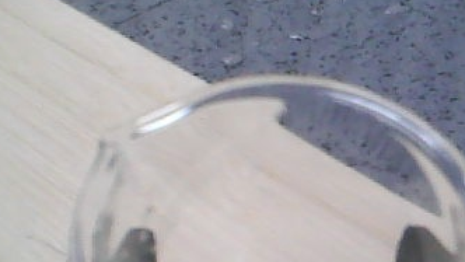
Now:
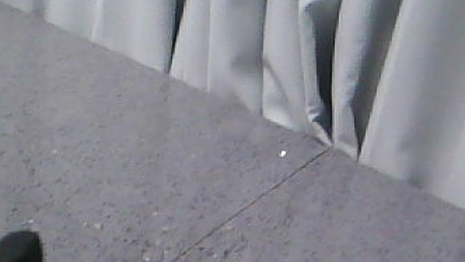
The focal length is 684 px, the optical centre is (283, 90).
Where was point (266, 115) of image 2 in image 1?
out of view
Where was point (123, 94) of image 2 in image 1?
out of view
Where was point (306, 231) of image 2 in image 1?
out of view
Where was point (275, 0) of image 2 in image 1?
out of view
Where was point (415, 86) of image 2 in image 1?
out of view
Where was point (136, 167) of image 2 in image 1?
out of view
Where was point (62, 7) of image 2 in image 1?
out of view
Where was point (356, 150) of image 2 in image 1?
out of view
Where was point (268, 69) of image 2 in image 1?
out of view
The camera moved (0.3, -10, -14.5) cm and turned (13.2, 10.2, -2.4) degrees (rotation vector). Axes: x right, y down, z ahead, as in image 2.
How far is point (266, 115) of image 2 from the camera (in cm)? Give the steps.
Match in image 1: out of view, so can't triangulate
Estimated depth ≈ 67.6 cm
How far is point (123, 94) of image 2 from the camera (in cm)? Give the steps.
Match in image 1: out of view, so can't triangulate
Estimated depth ≈ 66.0 cm
